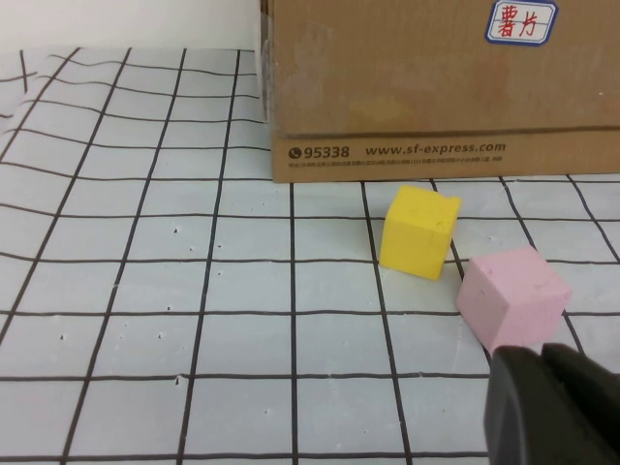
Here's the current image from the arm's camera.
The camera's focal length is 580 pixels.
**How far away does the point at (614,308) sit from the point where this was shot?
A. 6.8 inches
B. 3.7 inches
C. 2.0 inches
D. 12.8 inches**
D

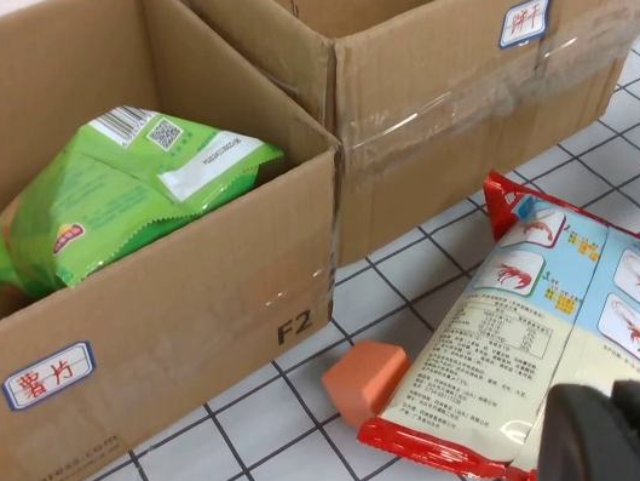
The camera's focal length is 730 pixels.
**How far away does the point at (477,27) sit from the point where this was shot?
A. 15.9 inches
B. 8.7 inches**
A

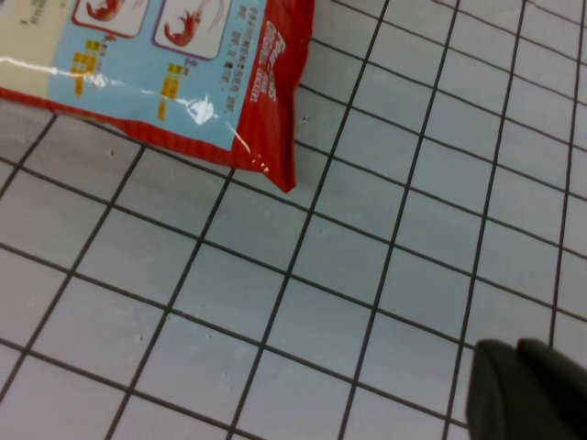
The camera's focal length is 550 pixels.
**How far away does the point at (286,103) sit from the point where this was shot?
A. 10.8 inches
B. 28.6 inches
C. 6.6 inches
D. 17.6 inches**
A

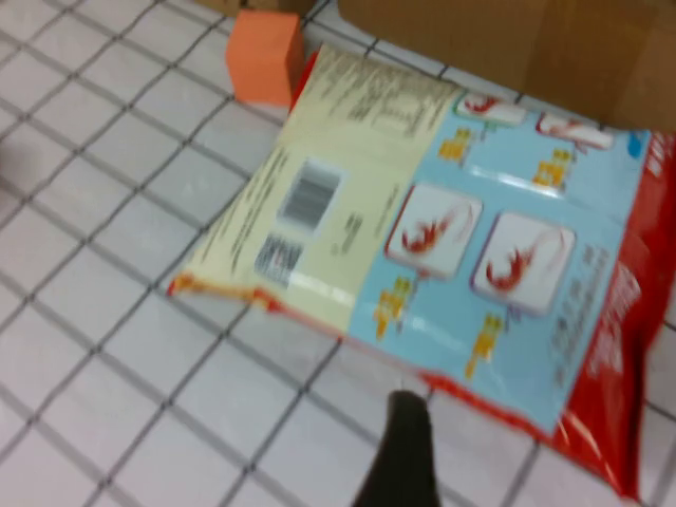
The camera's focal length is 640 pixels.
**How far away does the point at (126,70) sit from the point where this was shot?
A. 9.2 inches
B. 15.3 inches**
B

